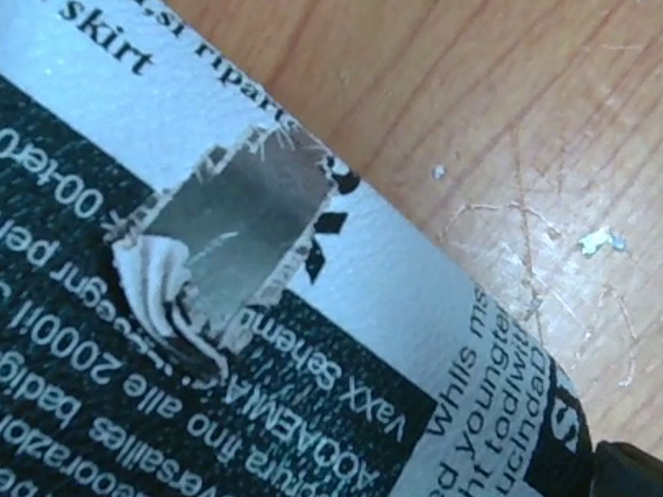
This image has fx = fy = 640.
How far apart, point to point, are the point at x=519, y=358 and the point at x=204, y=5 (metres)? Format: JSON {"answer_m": 0.061}
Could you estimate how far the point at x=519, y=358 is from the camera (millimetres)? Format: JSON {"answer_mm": 82}
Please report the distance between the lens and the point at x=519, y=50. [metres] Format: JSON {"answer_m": 0.095}
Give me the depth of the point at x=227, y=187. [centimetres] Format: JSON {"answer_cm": 6.2}
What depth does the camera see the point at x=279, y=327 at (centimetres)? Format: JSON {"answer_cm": 6.3}
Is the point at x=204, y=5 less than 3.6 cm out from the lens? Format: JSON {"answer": false}
